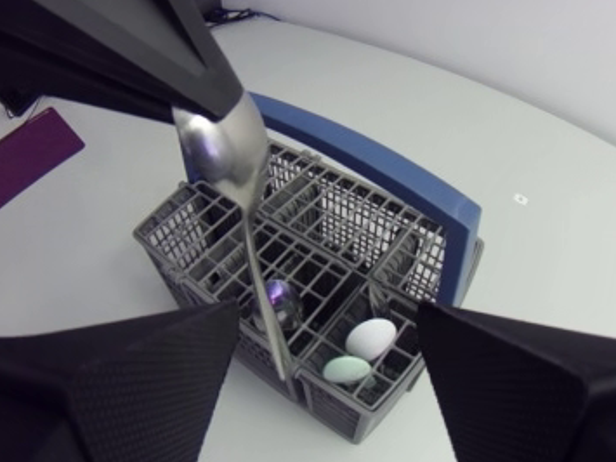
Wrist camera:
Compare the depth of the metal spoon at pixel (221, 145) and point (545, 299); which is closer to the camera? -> the metal spoon at pixel (221, 145)
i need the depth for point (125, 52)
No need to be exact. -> approximately 6 centimeters
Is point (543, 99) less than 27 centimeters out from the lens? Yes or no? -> no
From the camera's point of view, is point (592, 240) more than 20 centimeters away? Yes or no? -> yes
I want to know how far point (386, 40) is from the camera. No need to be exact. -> approximately 74 centimeters
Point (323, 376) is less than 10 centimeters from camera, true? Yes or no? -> no
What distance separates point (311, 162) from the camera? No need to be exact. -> approximately 32 centimeters
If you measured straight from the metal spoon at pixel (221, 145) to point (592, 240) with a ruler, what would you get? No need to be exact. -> approximately 49 centimeters
